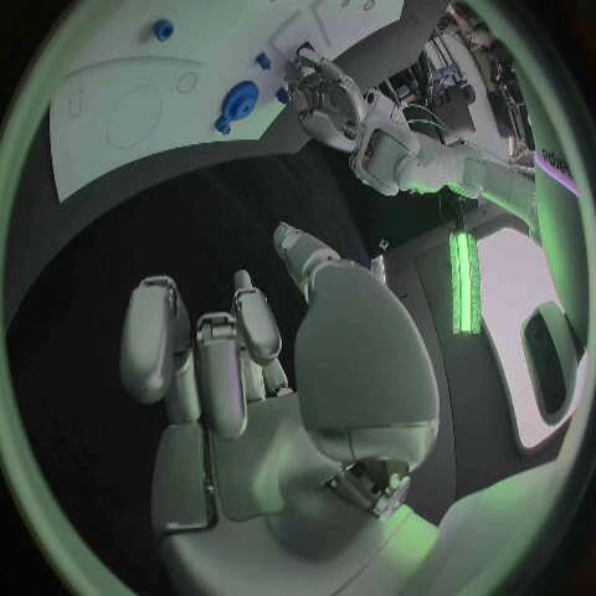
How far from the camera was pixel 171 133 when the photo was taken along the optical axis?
141mm

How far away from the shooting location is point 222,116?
181 millimetres
